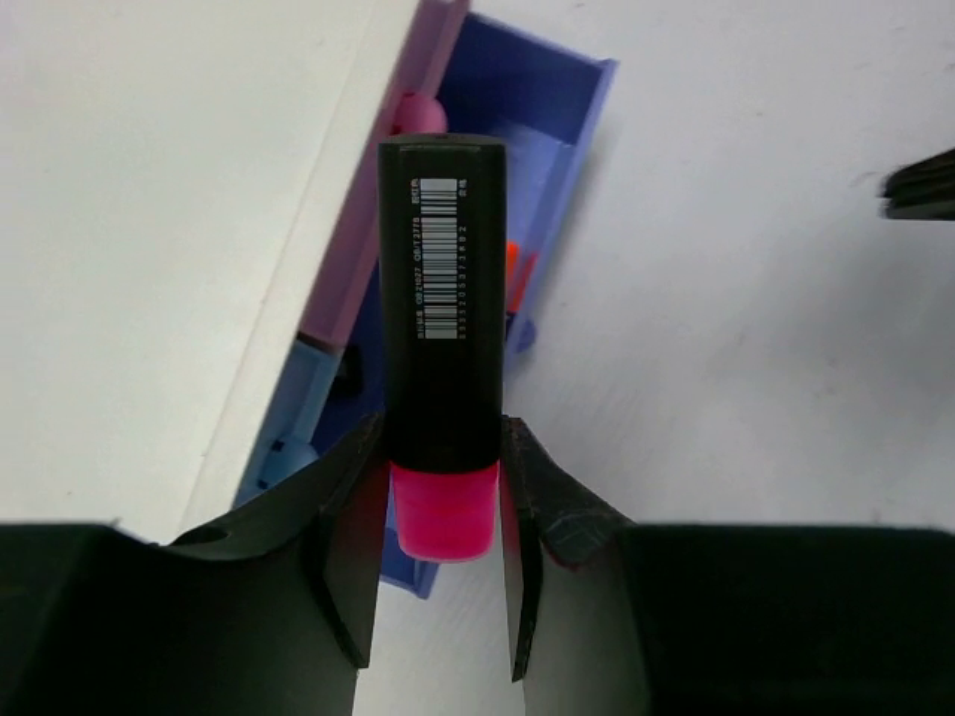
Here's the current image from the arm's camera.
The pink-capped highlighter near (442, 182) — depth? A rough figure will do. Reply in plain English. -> From the lens, the pink-capped highlighter near (442, 182) is about 11 cm away.
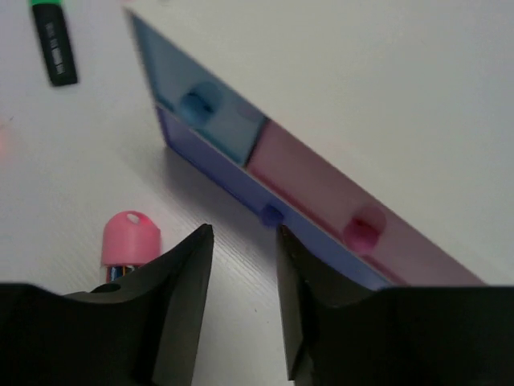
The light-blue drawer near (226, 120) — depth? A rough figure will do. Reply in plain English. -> From the lens, the light-blue drawer near (226, 120) is about 17 cm away.
